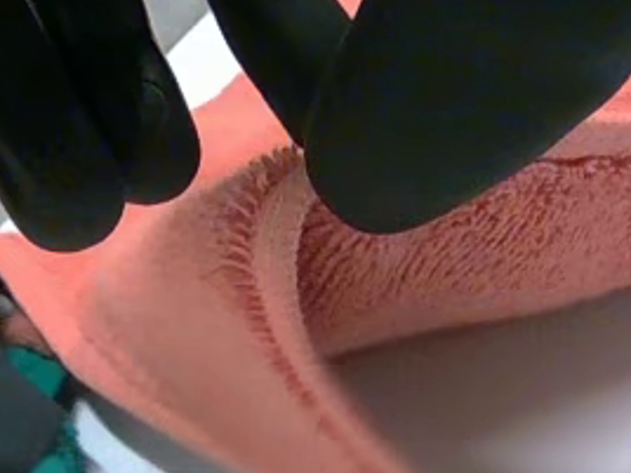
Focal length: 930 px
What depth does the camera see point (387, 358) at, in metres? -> Its depth is about 0.255 m.
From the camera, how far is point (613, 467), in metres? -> About 0.195 m.
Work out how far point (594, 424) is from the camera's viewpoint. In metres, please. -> Depth: 0.205 m.
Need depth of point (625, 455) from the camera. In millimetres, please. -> Point (625, 455) sits about 196 mm away.
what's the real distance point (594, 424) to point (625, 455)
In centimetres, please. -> Somewhere around 1.0 cm.
